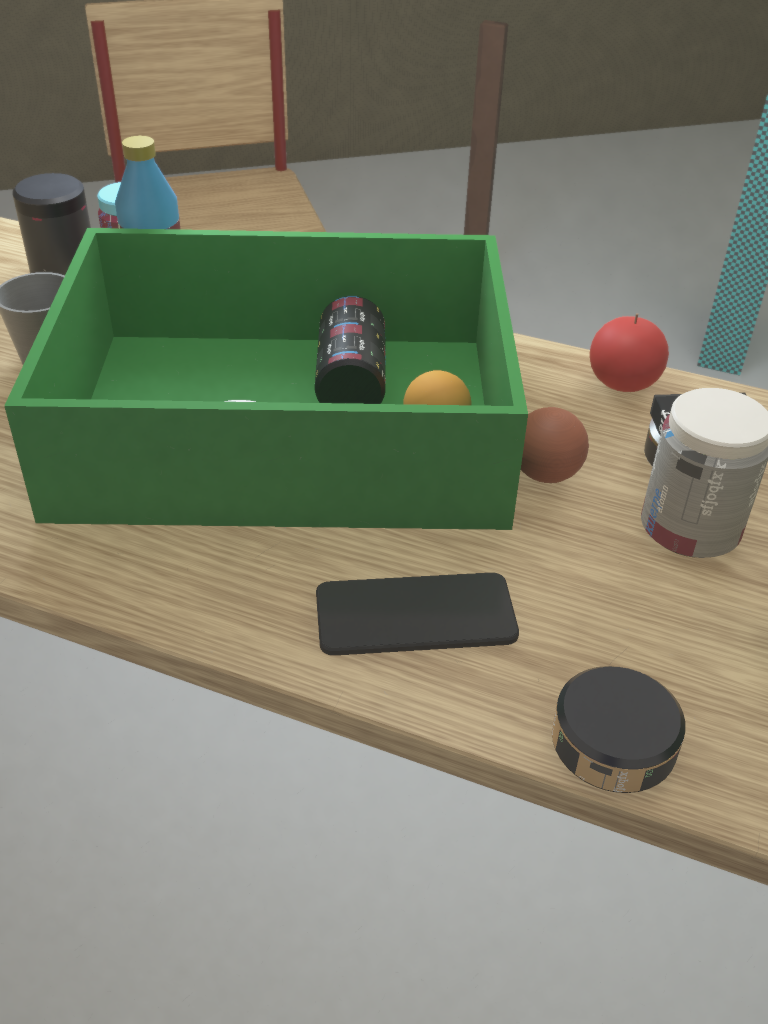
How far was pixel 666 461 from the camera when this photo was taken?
0.818 metres

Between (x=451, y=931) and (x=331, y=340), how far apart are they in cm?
99.2

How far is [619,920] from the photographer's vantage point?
1577 millimetres

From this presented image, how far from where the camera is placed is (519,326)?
9.431ft

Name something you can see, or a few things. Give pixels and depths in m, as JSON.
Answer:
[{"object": "phone", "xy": [415, 613], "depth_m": 0.791}, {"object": "ball", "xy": [553, 445], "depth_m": 0.879}]

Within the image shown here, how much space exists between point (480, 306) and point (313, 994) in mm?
1013

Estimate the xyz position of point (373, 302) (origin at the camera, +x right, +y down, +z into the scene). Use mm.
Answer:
(-11, -214, 1061)

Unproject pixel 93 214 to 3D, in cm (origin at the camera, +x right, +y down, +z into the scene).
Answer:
(-93.3, -95.5, 333.8)

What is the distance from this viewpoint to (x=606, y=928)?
61.68 inches

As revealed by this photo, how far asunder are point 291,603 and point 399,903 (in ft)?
3.113

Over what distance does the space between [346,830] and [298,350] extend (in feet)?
3.000

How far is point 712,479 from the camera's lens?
0.795m

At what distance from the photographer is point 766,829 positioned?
26.22 inches

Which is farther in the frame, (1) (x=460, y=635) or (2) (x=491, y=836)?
(2) (x=491, y=836)

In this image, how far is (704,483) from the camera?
2.624 feet

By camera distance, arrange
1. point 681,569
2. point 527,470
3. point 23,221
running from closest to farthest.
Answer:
point 681,569 < point 527,470 < point 23,221

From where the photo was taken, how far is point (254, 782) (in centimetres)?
174.7

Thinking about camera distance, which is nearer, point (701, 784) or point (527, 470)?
point (701, 784)
